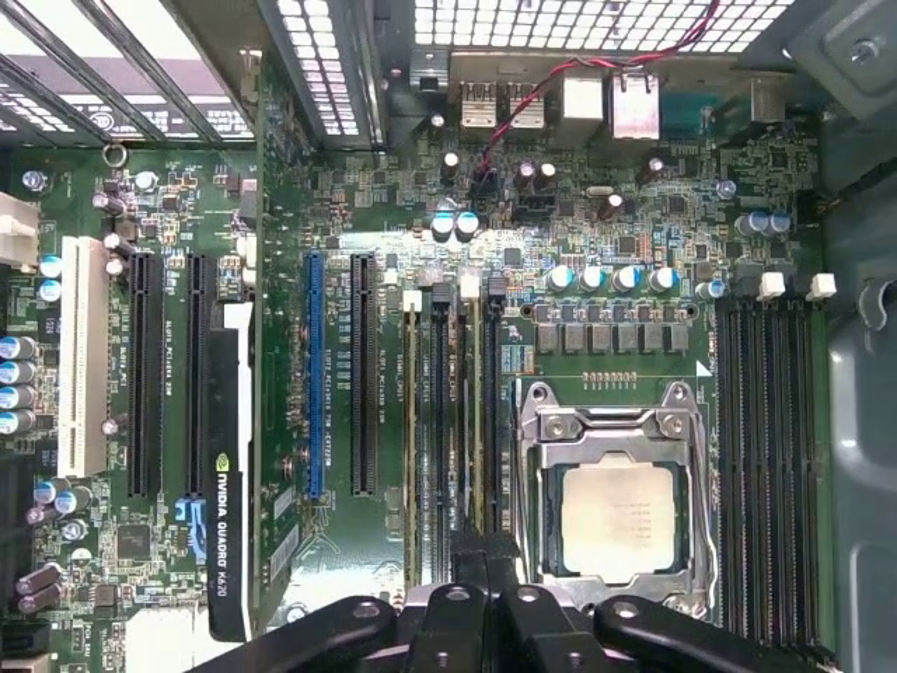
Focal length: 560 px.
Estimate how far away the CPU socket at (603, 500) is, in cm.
21.8
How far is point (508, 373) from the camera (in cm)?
21.6
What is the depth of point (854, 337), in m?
0.217
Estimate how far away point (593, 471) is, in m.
0.210
